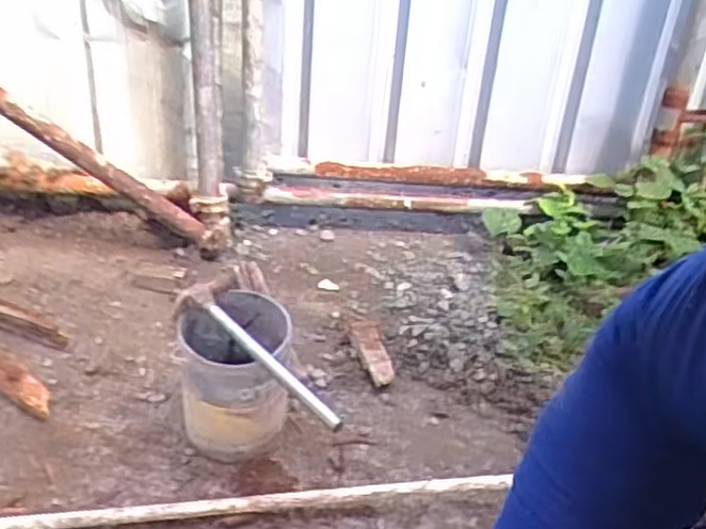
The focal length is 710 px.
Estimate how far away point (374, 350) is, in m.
1.379
